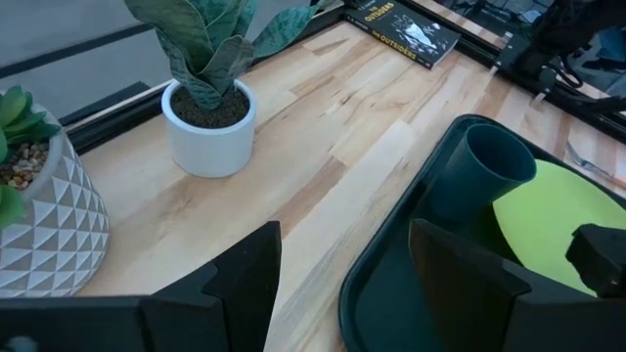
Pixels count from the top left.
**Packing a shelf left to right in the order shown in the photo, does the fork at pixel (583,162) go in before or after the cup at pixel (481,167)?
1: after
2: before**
1

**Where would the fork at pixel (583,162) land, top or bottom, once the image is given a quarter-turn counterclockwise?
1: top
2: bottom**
1

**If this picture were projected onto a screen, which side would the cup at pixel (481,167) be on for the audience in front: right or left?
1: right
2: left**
1

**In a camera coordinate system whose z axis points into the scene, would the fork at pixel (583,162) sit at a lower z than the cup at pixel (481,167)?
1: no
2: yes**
1

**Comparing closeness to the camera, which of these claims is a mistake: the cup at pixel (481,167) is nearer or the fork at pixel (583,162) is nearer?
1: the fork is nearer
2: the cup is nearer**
1

